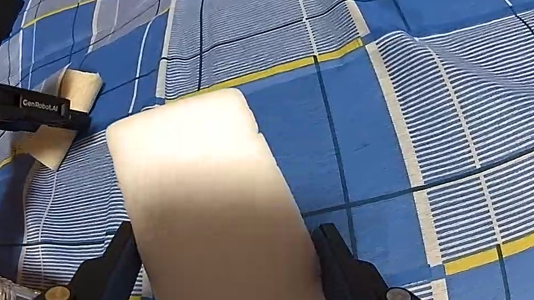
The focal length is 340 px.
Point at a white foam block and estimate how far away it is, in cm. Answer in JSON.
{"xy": [230, 262], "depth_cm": 10.5}
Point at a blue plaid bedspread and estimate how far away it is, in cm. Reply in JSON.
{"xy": [448, 55], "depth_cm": 18.5}
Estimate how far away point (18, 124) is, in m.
0.217
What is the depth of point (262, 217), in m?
0.113
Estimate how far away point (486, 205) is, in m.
0.140
